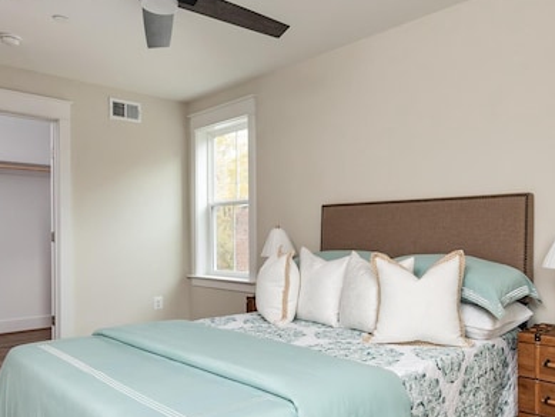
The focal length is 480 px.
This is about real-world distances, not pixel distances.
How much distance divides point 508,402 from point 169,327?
1.79 m

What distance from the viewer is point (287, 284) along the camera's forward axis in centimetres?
288

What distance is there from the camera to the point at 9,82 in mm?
4349

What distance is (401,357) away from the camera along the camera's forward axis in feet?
6.34

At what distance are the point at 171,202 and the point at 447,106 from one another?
10.5 ft

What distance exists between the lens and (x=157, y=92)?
5003 millimetres

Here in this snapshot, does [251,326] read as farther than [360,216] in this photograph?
No

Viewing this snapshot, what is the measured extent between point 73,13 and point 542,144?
9.66 ft

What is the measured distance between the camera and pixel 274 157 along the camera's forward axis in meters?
4.25

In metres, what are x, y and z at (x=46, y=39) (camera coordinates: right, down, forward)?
(-1.63, -1.19, 3.72)

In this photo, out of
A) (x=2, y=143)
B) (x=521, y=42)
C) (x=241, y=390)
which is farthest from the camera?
(x=2, y=143)

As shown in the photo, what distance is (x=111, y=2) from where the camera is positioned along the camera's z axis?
3058mm

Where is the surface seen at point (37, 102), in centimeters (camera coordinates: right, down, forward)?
(-204, -90, 446)

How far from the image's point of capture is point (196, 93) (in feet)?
16.5

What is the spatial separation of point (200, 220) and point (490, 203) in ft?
10.6

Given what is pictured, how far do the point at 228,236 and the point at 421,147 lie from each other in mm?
2455

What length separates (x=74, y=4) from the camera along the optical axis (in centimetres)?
313

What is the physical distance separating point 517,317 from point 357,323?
0.83m

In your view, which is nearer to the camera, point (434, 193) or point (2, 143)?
point (434, 193)

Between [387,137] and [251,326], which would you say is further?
[387,137]

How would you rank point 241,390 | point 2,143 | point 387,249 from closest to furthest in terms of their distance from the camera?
point 241,390 → point 387,249 → point 2,143

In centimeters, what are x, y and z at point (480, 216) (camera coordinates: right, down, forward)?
(119, 5, 268)

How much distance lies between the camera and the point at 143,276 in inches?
197
